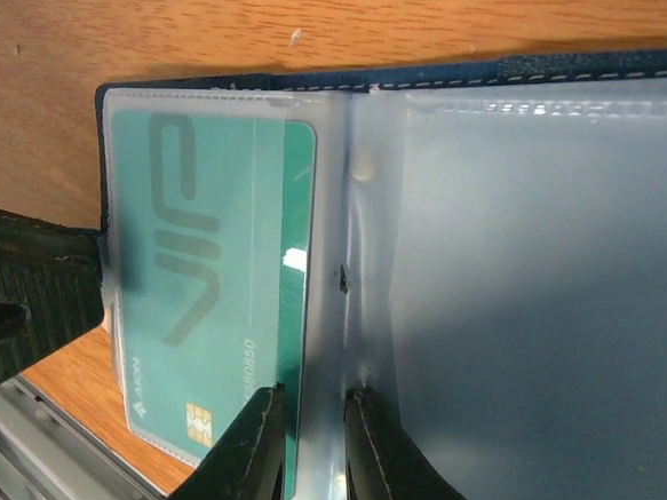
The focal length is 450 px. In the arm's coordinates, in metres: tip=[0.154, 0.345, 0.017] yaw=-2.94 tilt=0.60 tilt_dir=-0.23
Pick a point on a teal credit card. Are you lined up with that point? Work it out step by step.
Teal credit card: pixel (213, 191)
Where the gripper would land if lowered vertically: (315, 411)
Error right in the picture ~ -0.020 m
Error up in the picture ~ 0.046 m
Picture right, in the arm's axes = (cos(yaw), sin(yaw)) = (cos(-2.94), sin(-2.94)) = (-0.980, -0.200)
Picture up, in the arm's axes = (-sin(yaw), cos(yaw)) = (0.200, -0.980)
Move = error right * picture right + error up * picture up = -0.020 * (-0.980, -0.200) + 0.046 * (0.200, -0.980) = (0.029, -0.041) m
Goal = tip + move = (0.154, 0.345) + (0.029, -0.041) = (0.183, 0.304) m
Length of the move = sqrt(0.029**2 + (-0.041)**2) = 0.050 m
Lined up (within 0.02 m)? 0.050 >= 0.02, so no
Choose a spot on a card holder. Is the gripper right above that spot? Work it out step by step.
Card holder: pixel (492, 260)
Where the gripper would land if lowered vertically: (315, 411)
Error right in the picture ~ 0.032 m
Error up in the picture ~ 0.036 m
Picture right, in the arm's axes = (cos(yaw), sin(yaw)) = (cos(-2.94), sin(-2.94)) = (-0.980, -0.200)
Picture up, in the arm's axes = (-sin(yaw), cos(yaw)) = (0.200, -0.980)
Move = error right * picture right + error up * picture up = 0.032 * (-0.980, -0.200) + 0.036 * (0.200, -0.980) = (-0.024, -0.042) m
Goal = tip + move = (0.154, 0.345) + (-0.024, -0.042) = (0.130, 0.303) m
Length of the move = sqrt((-0.024)**2 + (-0.042)**2) = 0.048 m
Lined up (within 0.02 m)? 0.048 >= 0.02, so no
